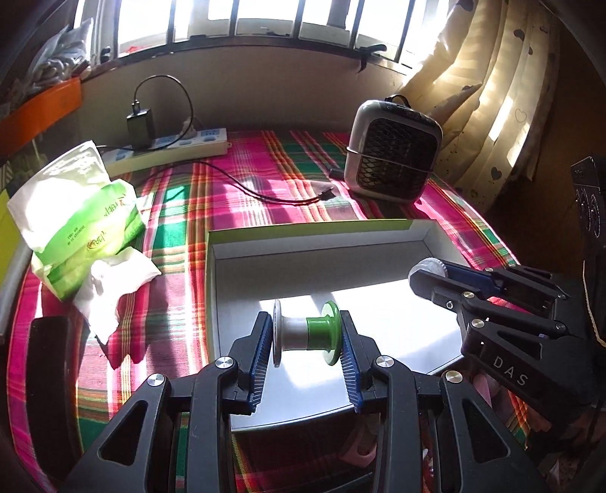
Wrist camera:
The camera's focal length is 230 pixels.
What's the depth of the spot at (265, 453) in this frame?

about 0.108 metres

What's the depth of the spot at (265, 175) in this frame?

about 0.311 metres

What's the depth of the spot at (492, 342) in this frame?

about 0.068 metres

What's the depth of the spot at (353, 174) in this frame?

about 0.279 metres

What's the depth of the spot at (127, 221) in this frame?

about 0.181 metres

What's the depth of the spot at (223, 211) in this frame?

about 0.245 metres

